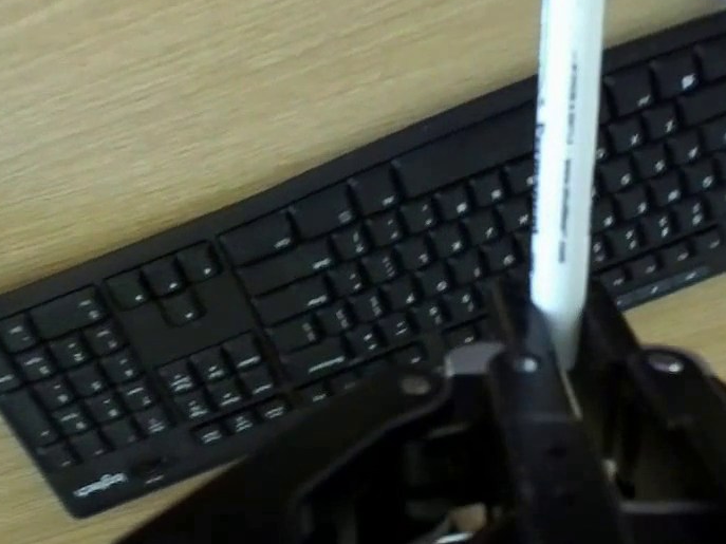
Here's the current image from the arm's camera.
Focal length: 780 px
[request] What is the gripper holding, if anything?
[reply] It is holding a thin white stick with dark printing on it, which looks like a pen or marker.
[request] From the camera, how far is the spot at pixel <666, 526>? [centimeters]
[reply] It's roughly 9.2 centimeters from the lens.
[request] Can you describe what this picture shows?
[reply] A black gripper holds a white, pen-like stick above a black computer keyboard that lies upside down to the camera on a light wood-grain surface.
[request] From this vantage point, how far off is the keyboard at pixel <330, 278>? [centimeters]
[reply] Estimated at 40.8 centimeters.
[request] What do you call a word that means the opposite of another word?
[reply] An antonym
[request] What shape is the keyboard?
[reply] It is a long, flat rectangle.
